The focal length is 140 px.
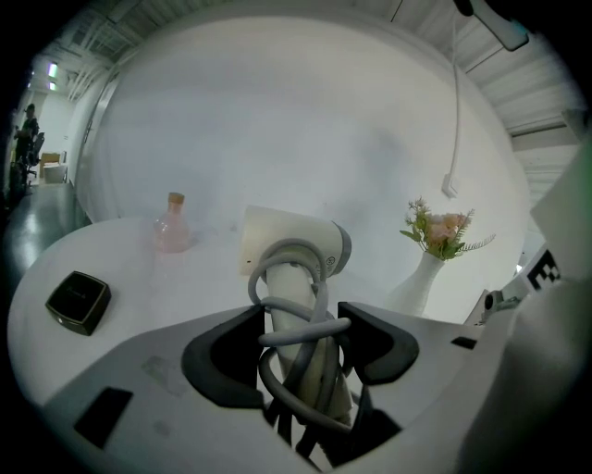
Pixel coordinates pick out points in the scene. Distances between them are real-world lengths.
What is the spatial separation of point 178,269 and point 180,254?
0.166 ft

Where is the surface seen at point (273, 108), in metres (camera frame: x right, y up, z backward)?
(-0.096, 0.498, -0.429)

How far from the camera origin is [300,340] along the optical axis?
0.08 m

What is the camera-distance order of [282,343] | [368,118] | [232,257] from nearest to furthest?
[282,343]
[232,257]
[368,118]

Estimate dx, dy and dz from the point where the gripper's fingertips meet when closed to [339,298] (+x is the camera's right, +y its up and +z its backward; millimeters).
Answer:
(95, -104, -216)

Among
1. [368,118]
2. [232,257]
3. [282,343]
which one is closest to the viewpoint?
[282,343]

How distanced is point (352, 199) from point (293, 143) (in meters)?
0.30

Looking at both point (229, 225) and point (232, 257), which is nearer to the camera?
point (232, 257)

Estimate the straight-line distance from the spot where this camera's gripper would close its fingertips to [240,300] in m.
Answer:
0.14

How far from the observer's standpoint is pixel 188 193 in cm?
51.1

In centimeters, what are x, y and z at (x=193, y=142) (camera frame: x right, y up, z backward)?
(-46.0, 41.6, -46.2)

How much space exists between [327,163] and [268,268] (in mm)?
479

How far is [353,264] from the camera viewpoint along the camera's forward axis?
1.757 ft

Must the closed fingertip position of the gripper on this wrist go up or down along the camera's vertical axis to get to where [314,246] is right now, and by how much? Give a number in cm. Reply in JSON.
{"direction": "up", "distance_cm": 4.4}

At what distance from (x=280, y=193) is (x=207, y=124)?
464 mm

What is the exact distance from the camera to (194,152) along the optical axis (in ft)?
1.55

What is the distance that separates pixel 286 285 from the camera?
0.341 feet

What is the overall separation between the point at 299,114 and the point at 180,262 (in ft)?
1.96

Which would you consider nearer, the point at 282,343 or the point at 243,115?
the point at 282,343

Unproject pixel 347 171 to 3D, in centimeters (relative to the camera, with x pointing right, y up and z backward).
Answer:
(18.0, 23.6, -47.0)

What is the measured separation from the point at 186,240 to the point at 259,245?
0.779 feet

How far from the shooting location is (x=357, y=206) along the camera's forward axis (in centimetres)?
49.3

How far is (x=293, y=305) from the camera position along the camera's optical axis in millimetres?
95

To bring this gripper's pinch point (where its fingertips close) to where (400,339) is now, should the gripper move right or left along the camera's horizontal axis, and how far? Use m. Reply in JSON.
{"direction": "right", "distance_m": 0.041}

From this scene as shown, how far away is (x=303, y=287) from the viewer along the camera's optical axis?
0.10 meters

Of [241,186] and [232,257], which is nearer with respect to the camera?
[232,257]

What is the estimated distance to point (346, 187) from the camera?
1.581 ft
